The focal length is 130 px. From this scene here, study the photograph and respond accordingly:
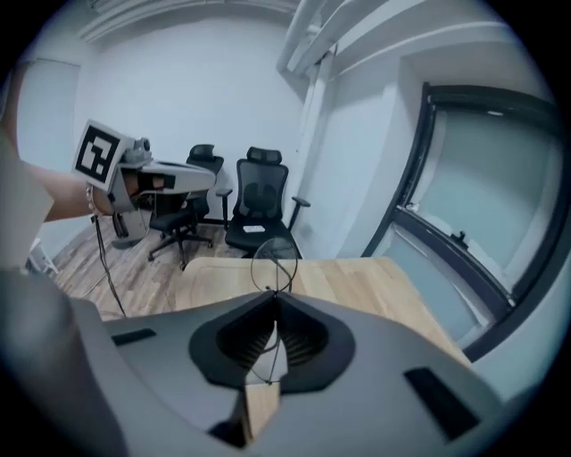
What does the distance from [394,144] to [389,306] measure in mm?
785

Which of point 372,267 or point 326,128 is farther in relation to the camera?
point 326,128

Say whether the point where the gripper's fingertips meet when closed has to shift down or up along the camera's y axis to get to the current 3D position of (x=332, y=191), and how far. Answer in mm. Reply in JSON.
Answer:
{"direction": "up", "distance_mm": 337}

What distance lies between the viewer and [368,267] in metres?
0.44

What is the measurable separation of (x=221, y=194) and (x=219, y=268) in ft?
2.00

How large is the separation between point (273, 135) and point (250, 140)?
27.0 centimetres

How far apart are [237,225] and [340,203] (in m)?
0.82

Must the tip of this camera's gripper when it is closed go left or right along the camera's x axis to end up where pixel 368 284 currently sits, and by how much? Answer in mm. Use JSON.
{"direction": "right", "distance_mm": 289}

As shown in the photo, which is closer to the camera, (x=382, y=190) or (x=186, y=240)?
(x=382, y=190)

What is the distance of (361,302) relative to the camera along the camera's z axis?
0.995ft

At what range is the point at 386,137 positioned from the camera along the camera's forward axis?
1.668ft

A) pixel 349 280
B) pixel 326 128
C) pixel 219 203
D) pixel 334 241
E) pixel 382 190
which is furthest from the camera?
pixel 219 203

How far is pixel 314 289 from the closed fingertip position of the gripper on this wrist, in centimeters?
25.3

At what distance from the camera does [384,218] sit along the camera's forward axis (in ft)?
2.56

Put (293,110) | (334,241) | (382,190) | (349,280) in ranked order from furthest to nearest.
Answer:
(293,110) → (334,241) → (382,190) → (349,280)

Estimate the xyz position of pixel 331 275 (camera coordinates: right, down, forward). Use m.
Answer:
(0.152, 0.142, 0.370)

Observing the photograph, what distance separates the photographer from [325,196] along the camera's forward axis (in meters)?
1.11

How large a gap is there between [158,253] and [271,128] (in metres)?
1.84

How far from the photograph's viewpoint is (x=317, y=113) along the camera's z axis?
894 mm

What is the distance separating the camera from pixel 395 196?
0.70 m

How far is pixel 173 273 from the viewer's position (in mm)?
1015

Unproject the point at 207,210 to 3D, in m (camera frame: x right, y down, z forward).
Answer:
(-0.750, -0.176, 1.299)

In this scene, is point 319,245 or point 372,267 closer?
point 372,267

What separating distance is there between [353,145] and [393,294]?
35.11 inches

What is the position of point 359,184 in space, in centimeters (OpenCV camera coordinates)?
(47.0, -25.1, 70.4)

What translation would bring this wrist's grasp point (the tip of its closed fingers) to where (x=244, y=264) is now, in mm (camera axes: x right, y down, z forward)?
(-87, 49, 246)

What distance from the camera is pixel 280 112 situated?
1232 millimetres
